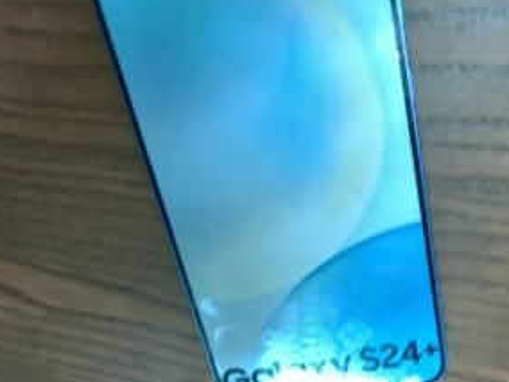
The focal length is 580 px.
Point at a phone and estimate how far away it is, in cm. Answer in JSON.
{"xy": [253, 18], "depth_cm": 14.5}
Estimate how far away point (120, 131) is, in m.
0.17
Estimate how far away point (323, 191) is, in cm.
16.5
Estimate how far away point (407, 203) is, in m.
0.16
